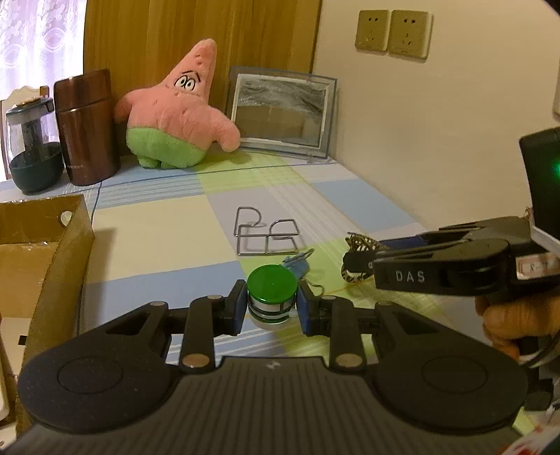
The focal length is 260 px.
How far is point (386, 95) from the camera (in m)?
0.388
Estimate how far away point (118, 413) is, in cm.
3.6
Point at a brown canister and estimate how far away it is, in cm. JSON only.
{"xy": [82, 98], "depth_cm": 30.2}
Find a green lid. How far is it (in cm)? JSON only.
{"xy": [273, 285], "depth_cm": 14.4}
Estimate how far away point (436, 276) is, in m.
0.112
